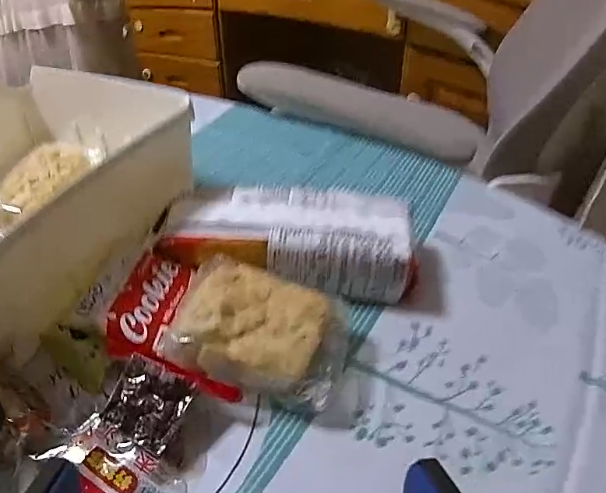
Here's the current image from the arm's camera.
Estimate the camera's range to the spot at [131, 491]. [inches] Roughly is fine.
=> 8
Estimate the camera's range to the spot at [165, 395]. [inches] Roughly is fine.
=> 8
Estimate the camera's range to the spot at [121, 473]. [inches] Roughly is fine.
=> 8
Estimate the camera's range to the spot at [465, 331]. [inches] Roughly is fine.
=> 11
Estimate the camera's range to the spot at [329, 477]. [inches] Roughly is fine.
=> 8
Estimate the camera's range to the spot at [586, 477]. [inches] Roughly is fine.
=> 8
